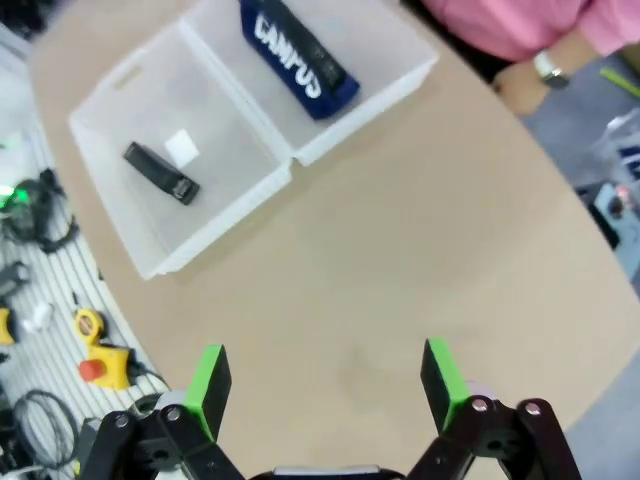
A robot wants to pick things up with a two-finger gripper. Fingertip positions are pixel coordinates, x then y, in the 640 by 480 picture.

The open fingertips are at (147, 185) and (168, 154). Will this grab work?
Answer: Yes

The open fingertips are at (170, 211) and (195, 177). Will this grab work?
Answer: No

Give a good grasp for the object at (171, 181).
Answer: [[149, 187], [171, 156]]

